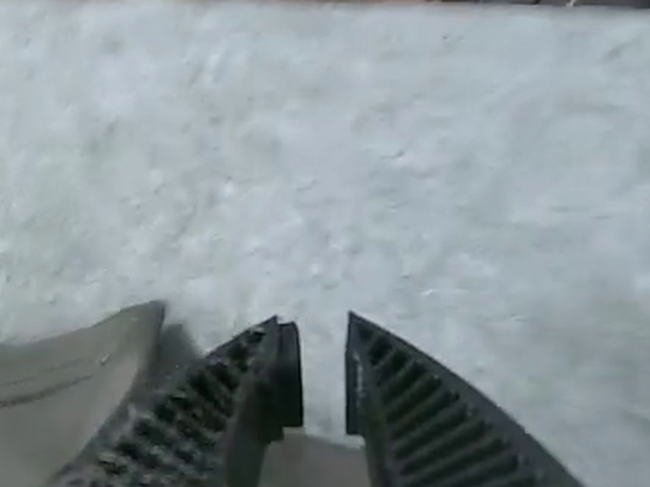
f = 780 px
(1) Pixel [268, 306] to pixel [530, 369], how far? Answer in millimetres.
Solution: Approximately 83 mm.
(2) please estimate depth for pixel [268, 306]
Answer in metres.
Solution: Approximately 0.249 m.
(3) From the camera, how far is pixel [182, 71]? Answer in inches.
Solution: Approximately 11.6 in.
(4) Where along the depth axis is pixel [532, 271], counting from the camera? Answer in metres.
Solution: Approximately 0.234 m.
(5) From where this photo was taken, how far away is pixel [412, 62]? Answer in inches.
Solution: Approximately 10.8 in.
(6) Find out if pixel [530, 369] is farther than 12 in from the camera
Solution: No.
